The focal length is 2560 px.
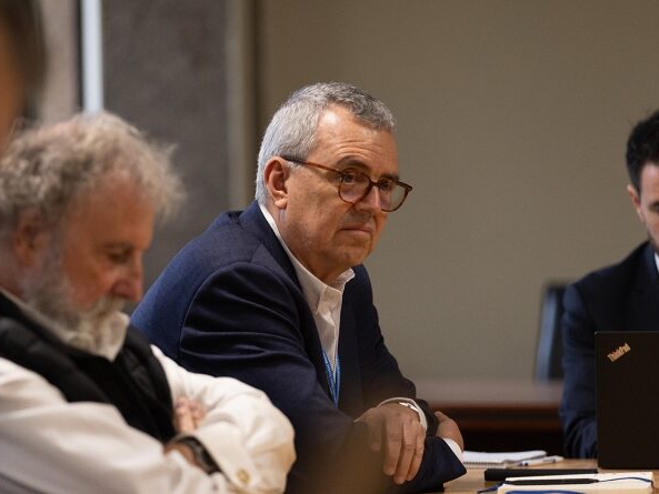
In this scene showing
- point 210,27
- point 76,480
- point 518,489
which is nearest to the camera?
point 76,480

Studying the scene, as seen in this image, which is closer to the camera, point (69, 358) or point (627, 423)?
point (69, 358)

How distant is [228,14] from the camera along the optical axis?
11989 millimetres

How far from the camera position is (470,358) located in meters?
13.1

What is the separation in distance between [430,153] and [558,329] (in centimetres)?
268

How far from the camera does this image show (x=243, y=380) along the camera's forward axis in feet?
16.3

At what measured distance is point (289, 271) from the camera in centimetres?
566

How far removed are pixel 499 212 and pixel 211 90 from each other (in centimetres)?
179

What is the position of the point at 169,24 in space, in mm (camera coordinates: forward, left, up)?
(11854, 741, 1029)

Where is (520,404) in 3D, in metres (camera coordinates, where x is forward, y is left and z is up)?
(8.82, -0.66, -0.54)

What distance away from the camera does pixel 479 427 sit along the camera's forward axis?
9.02 metres

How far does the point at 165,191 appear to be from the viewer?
3.60m

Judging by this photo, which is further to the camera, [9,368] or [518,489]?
[518,489]

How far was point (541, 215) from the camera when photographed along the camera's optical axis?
42.3 ft

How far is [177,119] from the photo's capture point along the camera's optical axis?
39.3 feet

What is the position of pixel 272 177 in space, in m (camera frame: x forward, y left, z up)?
(5.75, 0.13, 0.16)

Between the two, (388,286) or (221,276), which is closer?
(221,276)

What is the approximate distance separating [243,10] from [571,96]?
5.67 feet

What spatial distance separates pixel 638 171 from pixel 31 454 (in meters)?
4.46

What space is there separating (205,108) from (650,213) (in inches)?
191

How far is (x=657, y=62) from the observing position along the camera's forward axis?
1273 centimetres

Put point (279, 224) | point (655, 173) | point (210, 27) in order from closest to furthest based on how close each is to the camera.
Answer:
point (279, 224) → point (655, 173) → point (210, 27)

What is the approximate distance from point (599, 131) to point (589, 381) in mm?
5683
